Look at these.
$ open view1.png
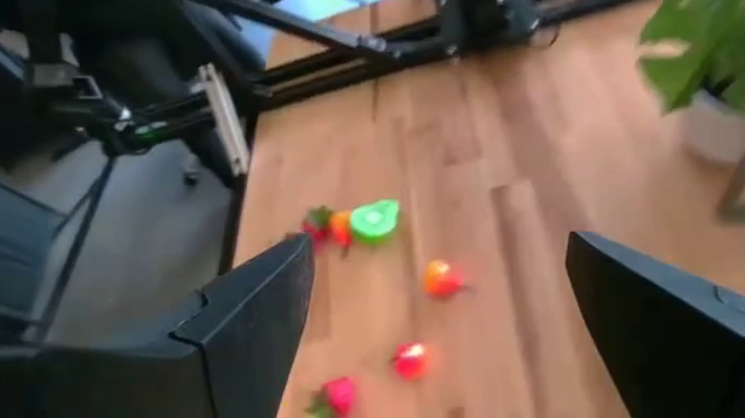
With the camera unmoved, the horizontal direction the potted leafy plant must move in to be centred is left.
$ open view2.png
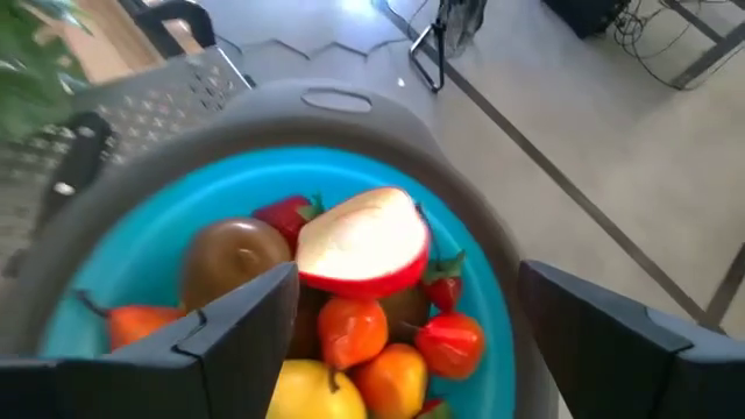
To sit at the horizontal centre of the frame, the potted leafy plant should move right.
